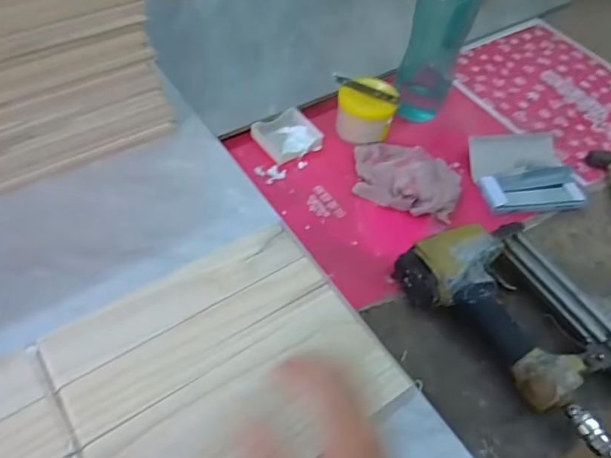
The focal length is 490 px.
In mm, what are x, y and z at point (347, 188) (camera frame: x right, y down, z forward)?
(54, -52, 635)

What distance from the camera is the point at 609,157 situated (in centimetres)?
67.7

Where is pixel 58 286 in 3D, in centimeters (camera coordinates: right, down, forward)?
(-25.1, 5.9, 48.6)

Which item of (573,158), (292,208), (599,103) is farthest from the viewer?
(599,103)

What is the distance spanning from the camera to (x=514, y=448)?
1.486 ft

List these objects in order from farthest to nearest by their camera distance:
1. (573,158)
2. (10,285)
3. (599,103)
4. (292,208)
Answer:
1. (599,103)
2. (573,158)
3. (292,208)
4. (10,285)

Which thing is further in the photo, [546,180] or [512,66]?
[512,66]

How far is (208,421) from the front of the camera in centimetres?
42.3

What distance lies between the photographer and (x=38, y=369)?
17.00 inches

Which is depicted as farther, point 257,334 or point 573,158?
point 573,158

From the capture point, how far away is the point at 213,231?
543mm

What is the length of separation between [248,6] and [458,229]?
0.546m

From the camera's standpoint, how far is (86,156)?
578 mm

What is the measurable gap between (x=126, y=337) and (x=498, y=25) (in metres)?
0.811

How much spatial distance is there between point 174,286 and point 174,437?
0.486ft

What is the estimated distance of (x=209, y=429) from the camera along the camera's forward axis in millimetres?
420

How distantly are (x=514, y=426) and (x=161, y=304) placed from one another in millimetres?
357

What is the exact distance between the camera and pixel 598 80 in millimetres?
820

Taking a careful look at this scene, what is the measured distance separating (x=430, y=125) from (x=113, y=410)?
0.562 meters

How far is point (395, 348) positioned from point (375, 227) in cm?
15.7

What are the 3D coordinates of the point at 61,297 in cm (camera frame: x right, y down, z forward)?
(-24.6, 6.9, 47.9)

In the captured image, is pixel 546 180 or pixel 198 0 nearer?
pixel 546 180

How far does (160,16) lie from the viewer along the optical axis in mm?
763
